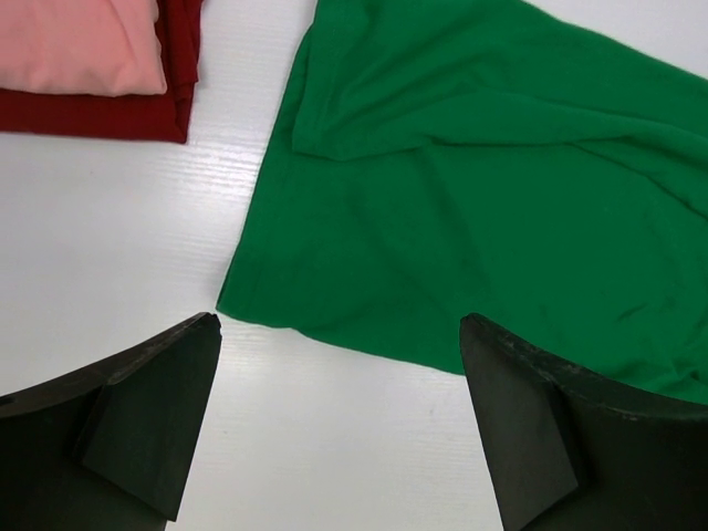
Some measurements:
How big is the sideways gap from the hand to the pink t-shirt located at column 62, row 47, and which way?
16.6 centimeters to the left.
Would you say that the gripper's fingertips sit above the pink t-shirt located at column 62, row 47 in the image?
No.
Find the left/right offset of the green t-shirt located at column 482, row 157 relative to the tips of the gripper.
10.1 centimeters to the right.
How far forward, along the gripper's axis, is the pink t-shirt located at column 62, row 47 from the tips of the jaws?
18.0 centimeters.
